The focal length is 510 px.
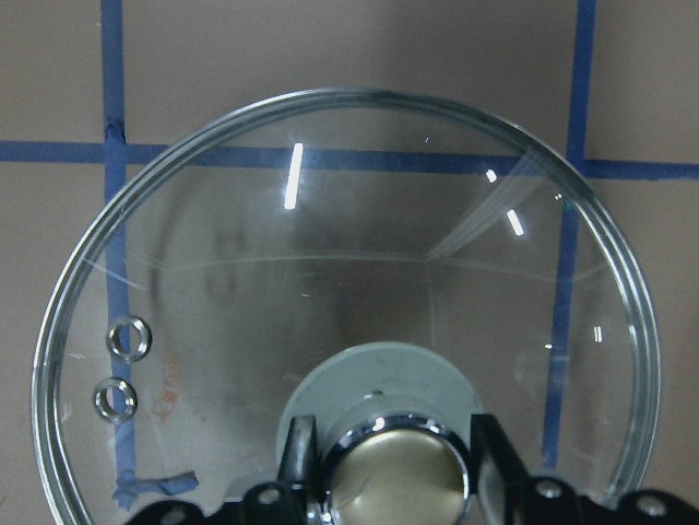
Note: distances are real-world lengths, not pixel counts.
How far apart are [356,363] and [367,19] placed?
17.5 centimetres

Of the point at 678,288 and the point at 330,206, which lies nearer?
the point at 330,206

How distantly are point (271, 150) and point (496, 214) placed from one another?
0.123m

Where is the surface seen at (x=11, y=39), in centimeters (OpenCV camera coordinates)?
(-16.3, -10.6, 23.9)

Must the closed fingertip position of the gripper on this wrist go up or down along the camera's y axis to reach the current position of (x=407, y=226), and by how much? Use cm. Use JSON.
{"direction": "up", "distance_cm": 7.7}

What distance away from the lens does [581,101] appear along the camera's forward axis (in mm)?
267

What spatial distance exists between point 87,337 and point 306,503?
184 mm

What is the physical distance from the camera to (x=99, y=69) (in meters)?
0.244

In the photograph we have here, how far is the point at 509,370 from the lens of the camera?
28.5cm

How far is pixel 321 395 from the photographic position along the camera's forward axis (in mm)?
170

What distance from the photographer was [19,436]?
266 millimetres

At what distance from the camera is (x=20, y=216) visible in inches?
9.85

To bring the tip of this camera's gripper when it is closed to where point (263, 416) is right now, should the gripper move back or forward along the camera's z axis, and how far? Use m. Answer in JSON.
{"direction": "forward", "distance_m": 0.115}

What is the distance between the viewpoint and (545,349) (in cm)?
28.6

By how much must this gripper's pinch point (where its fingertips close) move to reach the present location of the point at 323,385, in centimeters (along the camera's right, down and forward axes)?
(-2.2, -1.6, 1.2)

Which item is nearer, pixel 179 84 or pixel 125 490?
pixel 179 84

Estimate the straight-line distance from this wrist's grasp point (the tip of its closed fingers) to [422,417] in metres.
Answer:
0.018

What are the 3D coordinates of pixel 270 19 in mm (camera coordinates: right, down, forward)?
(-41, -119, 248)

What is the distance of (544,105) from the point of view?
0.873 feet

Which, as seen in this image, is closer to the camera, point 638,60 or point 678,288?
point 638,60

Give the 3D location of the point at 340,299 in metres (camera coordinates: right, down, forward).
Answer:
(-0.008, 0.020, 0.271)

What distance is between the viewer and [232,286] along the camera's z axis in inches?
10.40

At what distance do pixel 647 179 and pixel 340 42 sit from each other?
18.1cm

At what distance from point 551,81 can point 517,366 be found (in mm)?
156

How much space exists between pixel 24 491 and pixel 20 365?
7.1 cm
